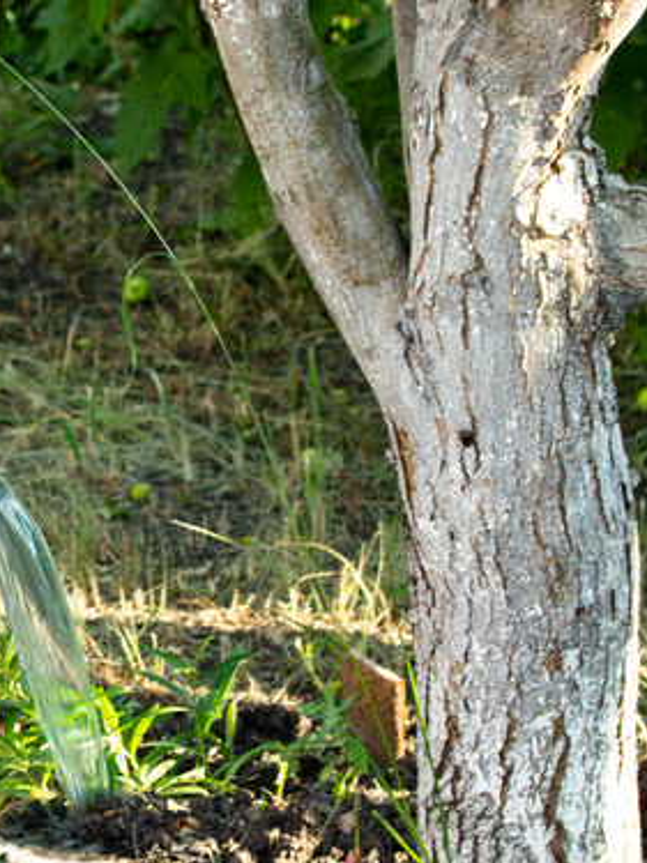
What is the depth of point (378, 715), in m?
3.352
